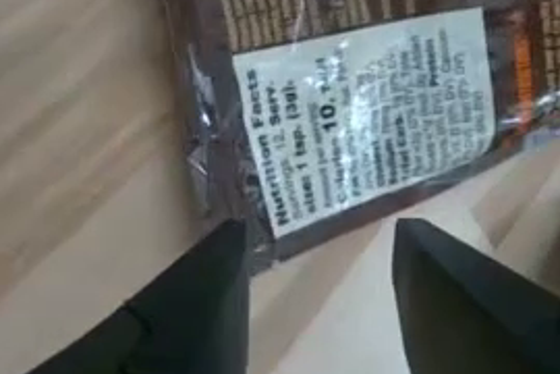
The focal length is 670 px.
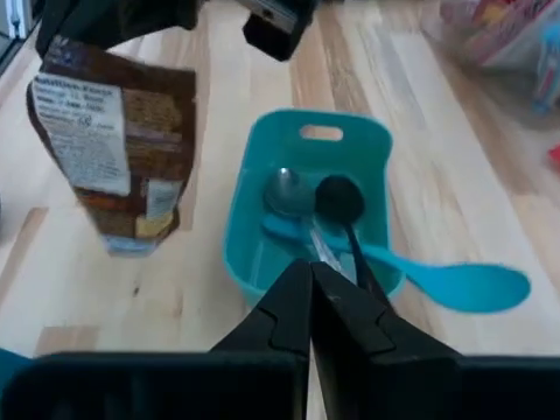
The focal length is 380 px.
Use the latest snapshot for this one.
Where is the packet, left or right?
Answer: Left
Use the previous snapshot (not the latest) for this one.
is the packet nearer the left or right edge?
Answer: Right
